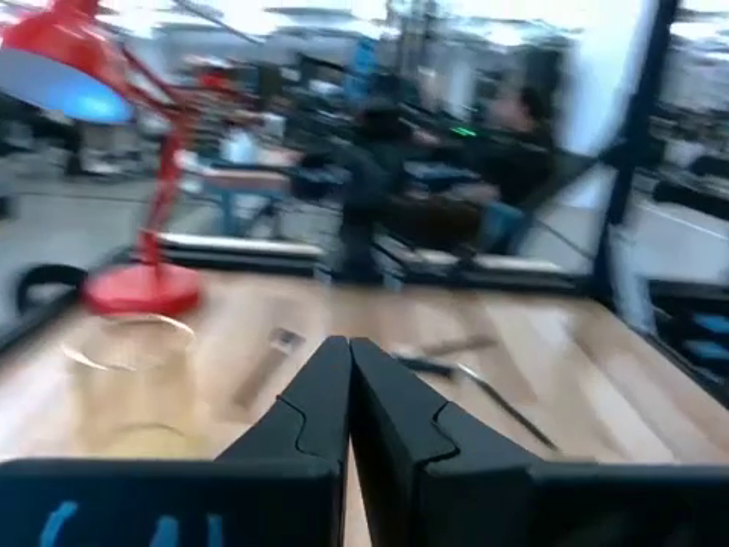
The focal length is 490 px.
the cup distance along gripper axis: 0.18 m
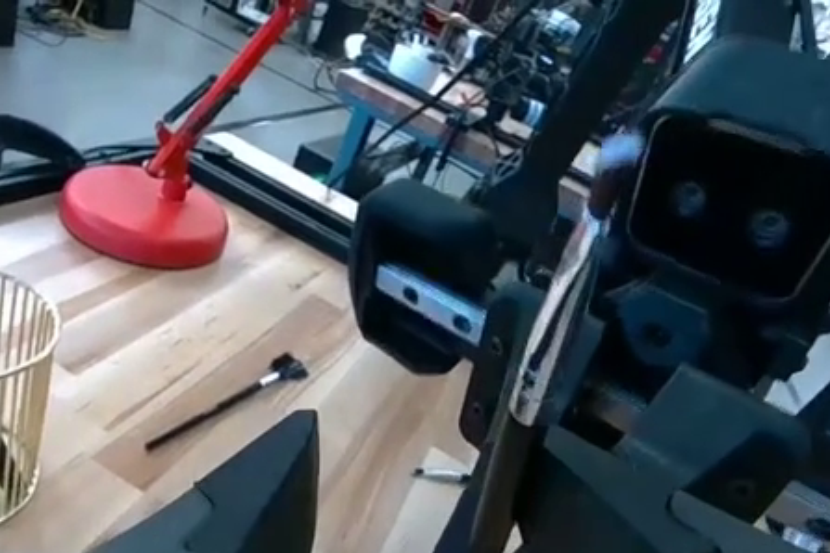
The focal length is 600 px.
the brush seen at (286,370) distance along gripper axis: 0.33 m
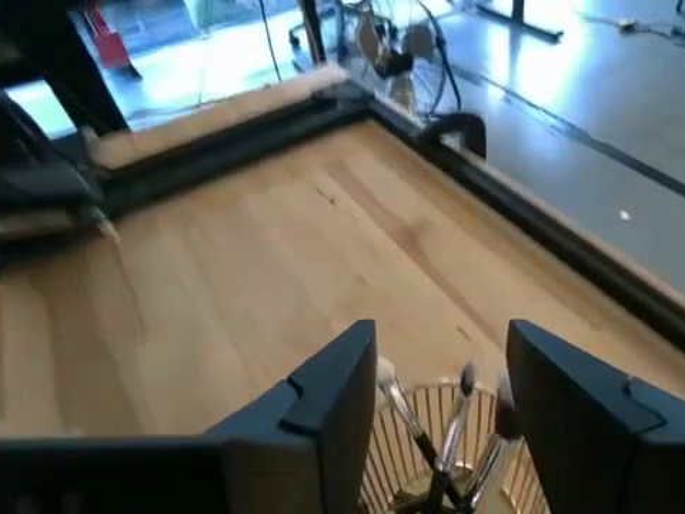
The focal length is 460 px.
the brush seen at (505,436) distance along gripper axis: 0.05 m
